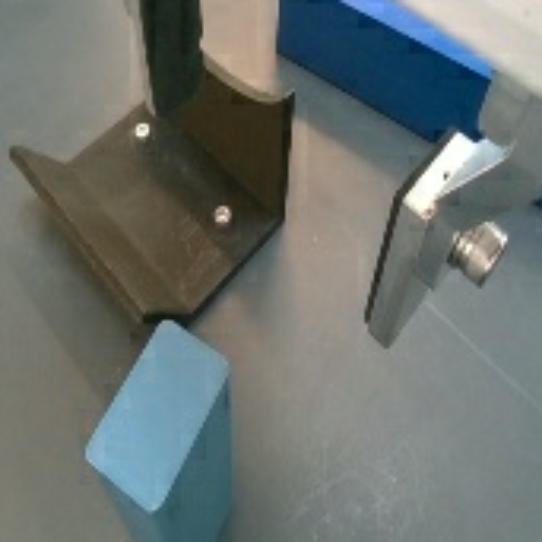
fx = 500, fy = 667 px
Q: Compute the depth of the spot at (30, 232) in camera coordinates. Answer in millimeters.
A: About 294 mm from the camera.
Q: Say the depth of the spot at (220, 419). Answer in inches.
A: Close to 6.2 in.
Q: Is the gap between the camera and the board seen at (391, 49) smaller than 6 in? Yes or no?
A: No
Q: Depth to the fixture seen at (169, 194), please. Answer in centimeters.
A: It's roughly 30.2 cm from the lens.
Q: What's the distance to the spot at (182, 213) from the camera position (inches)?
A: The spot at (182, 213) sits about 11.7 in away.
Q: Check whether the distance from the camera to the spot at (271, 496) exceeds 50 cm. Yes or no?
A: No
